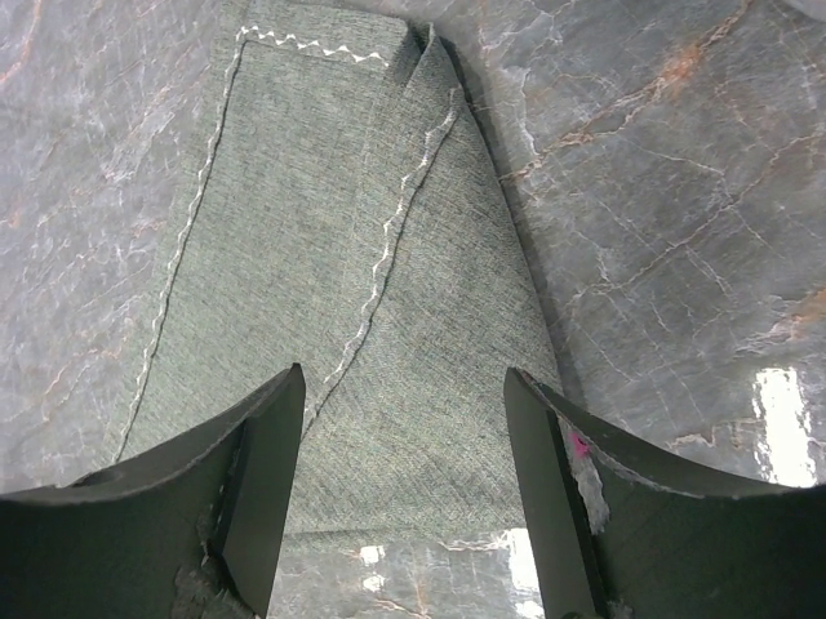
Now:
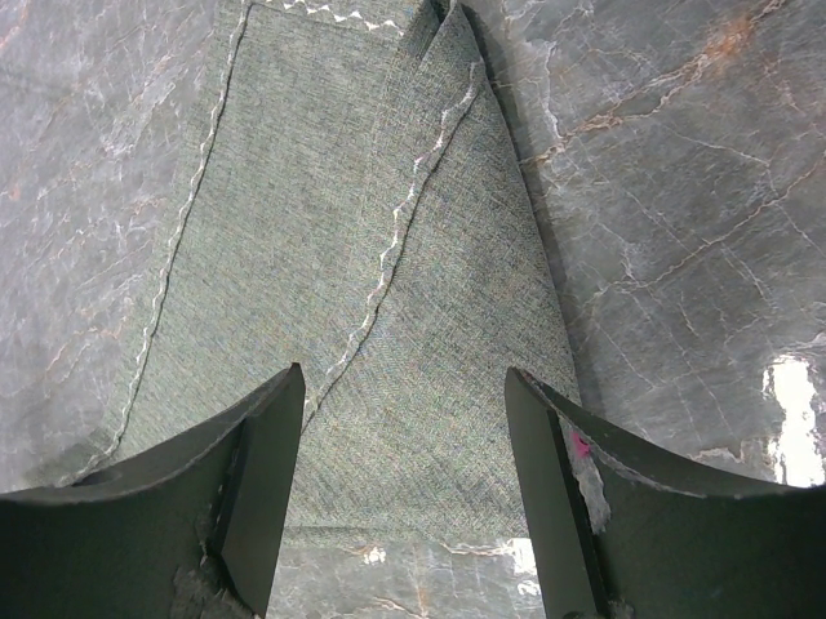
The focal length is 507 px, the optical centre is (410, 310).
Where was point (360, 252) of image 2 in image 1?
[354, 265]
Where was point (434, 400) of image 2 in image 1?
[427, 400]
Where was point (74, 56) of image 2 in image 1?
[75, 89]
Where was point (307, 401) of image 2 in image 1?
[306, 409]
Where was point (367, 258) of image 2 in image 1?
[360, 271]
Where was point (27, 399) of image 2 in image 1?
[26, 423]
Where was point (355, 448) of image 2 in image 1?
[353, 452]
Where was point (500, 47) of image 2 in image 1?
[477, 74]
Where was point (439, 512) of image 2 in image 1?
[435, 508]
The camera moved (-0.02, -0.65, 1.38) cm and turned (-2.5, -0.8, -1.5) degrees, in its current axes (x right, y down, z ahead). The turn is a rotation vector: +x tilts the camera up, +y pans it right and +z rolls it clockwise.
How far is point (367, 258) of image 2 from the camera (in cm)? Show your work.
In image 1: (360, 271)
Lens distortion: small
Corrected for the turn = (360, 271) rotated by (2.5, 0.8, 1.5) degrees = (368, 248)
Parallax in y = 248 - 258 = -10 px
Pixels from centre = 248 - 310 = -62 px
Depth = (focal length · move down - pixels from centre · move ahead) / parallax = (507 · (-0.65) - (-62) · 1.38) / (-10) = (-329.55 - (-85.56)) / (-10) = -243.99 / (-10) = 24.4 cm
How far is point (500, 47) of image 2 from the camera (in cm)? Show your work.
In image 1: (477, 74)
Lens distortion: small
Corrected for the turn = (477, 74) rotated by (2.5, 0.8, 1.5) degrees = (492, 48)
Parallax in x = 492 - 500 = -8 px, too small to triangulate
Estimated depth ≈ 21.3 cm
